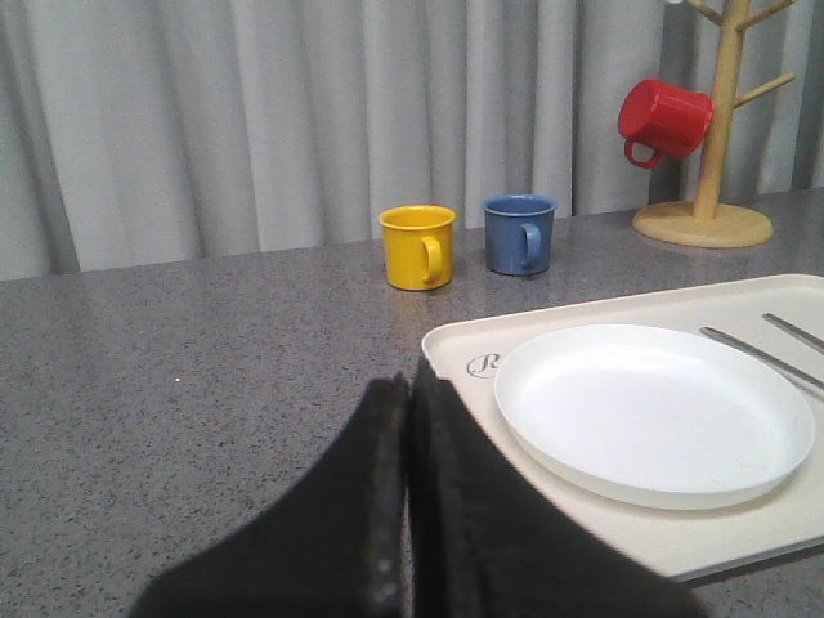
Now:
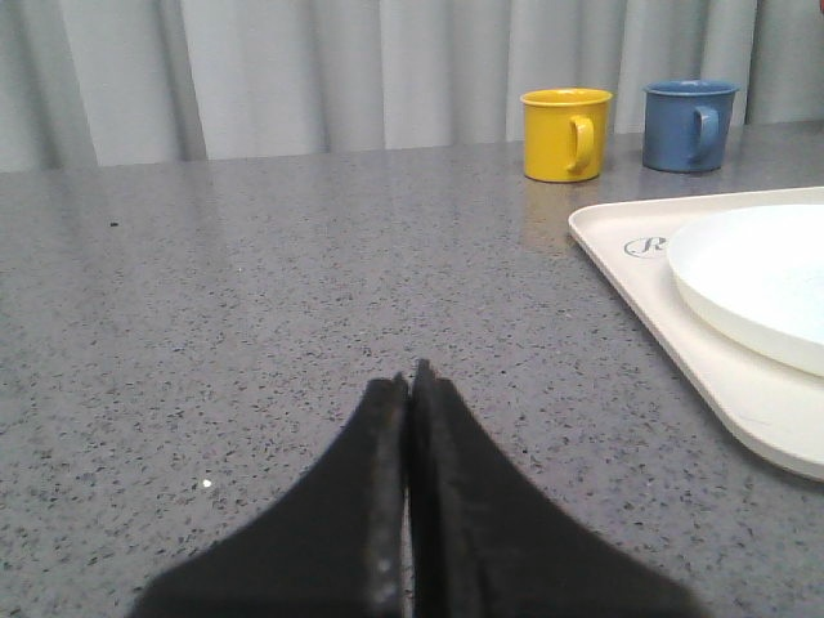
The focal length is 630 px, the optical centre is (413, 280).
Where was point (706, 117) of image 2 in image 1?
[530, 234]
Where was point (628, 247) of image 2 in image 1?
[470, 367]
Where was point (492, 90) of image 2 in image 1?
[356, 195]
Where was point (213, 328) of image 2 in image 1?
[104, 492]
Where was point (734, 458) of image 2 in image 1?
hidden
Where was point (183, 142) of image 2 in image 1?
[52, 255]
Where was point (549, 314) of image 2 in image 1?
hidden
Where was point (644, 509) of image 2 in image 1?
out of view
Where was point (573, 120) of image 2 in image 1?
[424, 241]
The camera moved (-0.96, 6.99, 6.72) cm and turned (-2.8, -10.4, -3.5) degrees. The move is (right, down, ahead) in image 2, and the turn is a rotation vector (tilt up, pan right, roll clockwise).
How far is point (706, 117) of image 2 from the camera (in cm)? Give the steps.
Match in image 1: (530, 234)
Lens distortion: small
Corrected for the turn = (530, 234) rotated by (2.8, 10.4, 3.5) degrees = (658, 211)
Shift in y = 211 - 117 = 94 px
Pixels from centre = 211 - 280 = -69 px
Depth = (focal length · move down - pixels from centre · move ahead) / shift = (630 · 6.99 - (-69) · 6.72) / 94 = (4403.7 - (-463.68)) / 94 = 4867.38 / 94 = 51.8 cm
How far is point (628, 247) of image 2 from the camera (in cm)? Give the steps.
Match in image 1: (470, 367)
Lens distortion: small
Corrected for the turn = (470, 367) rotated by (2.8, 10.4, 3.5) degrees = (583, 345)
Shift in y = 345 - 247 = 98 px
Pixels from centre = 345 - 280 = 65 px
Depth = (focal length · move down - pixels from centre · move ahead) / shift = (630 · 6.99 - 65 · 6.72) / 98 = (4403.7 - 436.8) / 98 = 3966.9 / 98 = 40.5 cm
